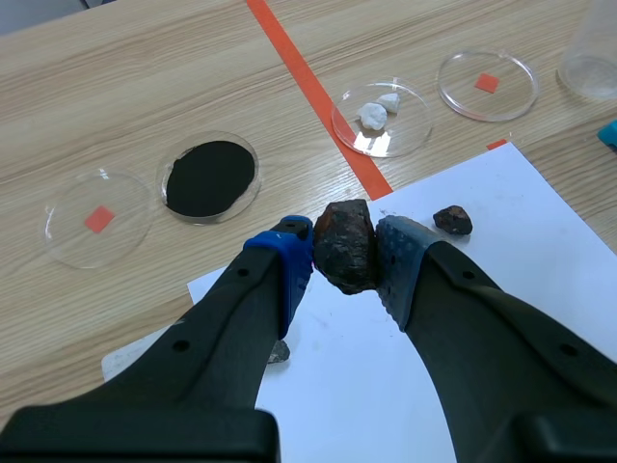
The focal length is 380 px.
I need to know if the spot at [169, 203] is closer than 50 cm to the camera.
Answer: yes
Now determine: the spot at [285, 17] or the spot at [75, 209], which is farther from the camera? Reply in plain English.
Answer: The spot at [285, 17] is the more distant one.
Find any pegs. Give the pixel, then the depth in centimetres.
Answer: No pegs in view, so I can't say.
